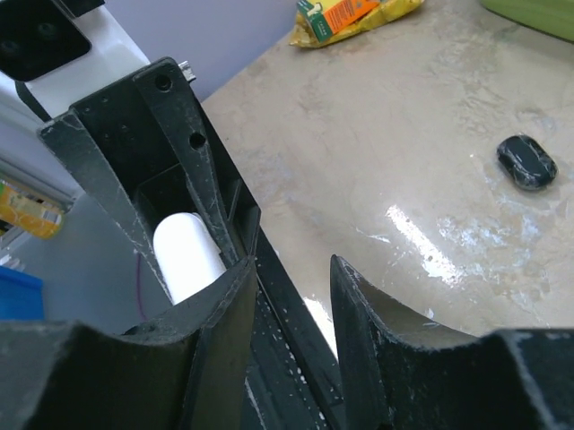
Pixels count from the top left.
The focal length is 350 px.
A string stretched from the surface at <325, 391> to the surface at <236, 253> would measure 26cm.
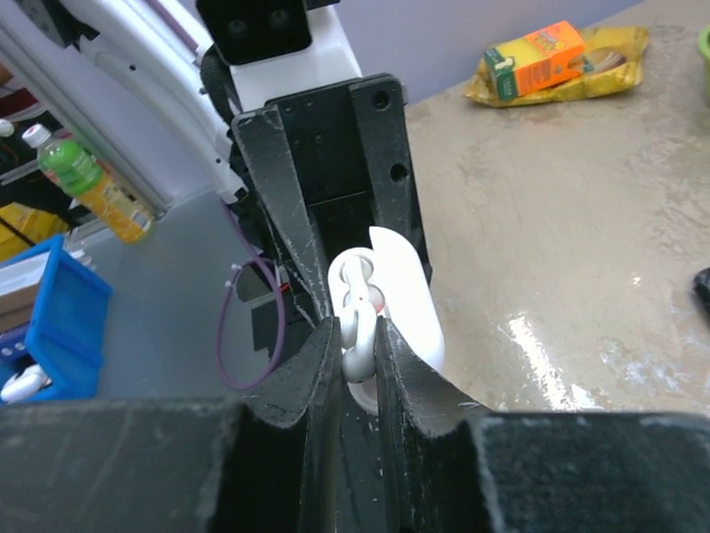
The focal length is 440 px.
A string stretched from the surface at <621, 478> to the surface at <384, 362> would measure 7cm.
